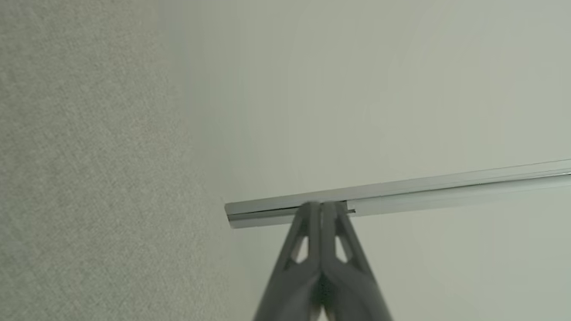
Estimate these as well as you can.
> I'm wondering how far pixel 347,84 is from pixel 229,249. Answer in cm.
roughly 37.1 centimeters
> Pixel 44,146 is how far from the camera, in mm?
roughly 209 millimeters
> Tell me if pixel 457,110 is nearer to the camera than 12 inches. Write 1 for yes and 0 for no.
0
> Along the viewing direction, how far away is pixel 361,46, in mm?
roughly 633 millimeters
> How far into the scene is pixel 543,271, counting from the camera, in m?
roughly 0.730 meters
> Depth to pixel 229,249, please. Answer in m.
roughly 0.421 meters
